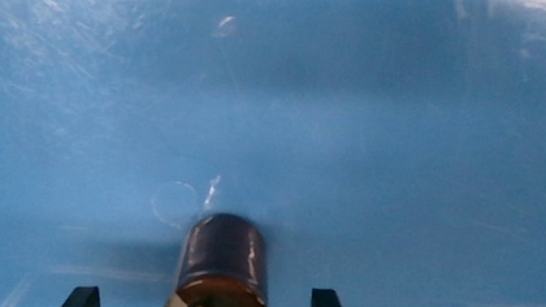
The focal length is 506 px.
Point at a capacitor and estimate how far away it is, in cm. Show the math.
Position in the image: (219, 285)
Endpoints: (177, 276), (267, 305)
Span in pixels = sqrt((267 - 177)**2 + (305 - 276)**2) = 95 px
Physical span ~ 2.7 cm
Distance from the camera = focal length * physical span / span in pixels = 506 * 2.7 / 95 = 14.4 cm
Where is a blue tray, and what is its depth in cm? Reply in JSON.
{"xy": [400, 145], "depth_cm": 16.6}
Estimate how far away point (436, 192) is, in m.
0.170
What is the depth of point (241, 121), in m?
0.166
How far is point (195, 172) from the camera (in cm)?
17.1
